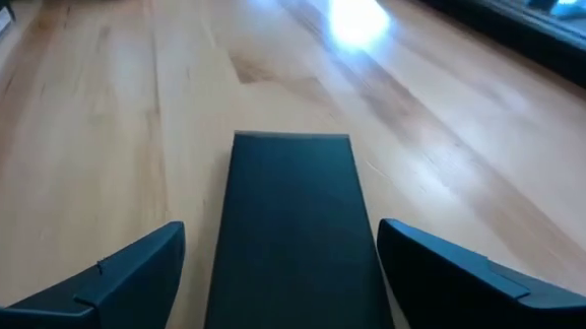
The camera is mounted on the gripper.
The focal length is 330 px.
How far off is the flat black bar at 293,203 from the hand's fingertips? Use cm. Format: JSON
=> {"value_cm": 1.2}
